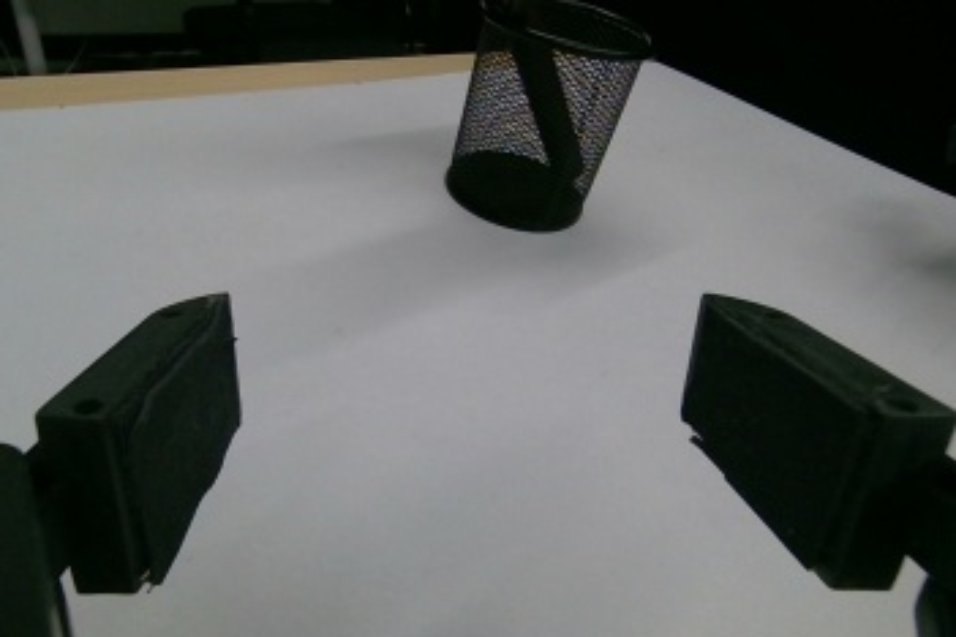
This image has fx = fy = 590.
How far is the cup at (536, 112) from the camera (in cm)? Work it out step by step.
Real size ≈ 7.8 cm
Edges: (465, 97), (614, 130)
Apparent size = sqrt((614 - 465)^2 + (130 - 97)^2) = 153 px
Distance = focal length * real size / apparent size = 590 * 7.8 / 153 = 30.1 cm
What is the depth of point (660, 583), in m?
0.18
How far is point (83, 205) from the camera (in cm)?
27.1
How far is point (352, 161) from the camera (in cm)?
34.9
